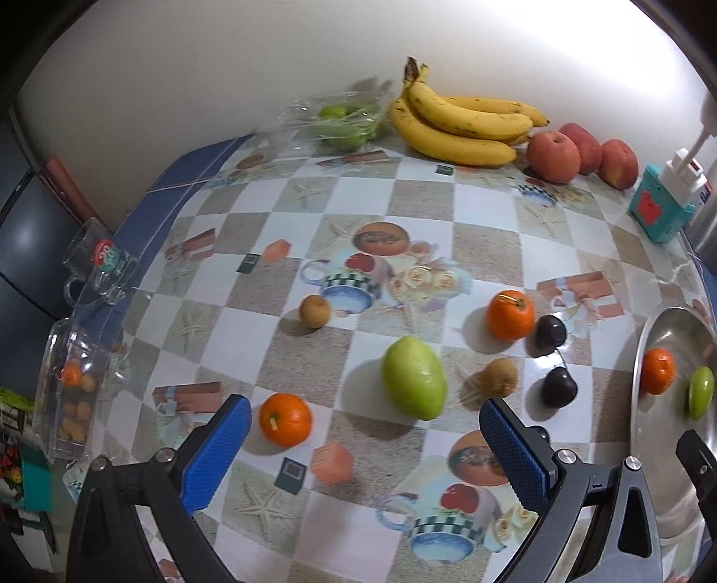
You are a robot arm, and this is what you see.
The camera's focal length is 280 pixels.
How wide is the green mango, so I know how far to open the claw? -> About 3.7 cm.
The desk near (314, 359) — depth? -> About 20.1 cm.
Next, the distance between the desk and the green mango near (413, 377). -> About 8.2 cm.
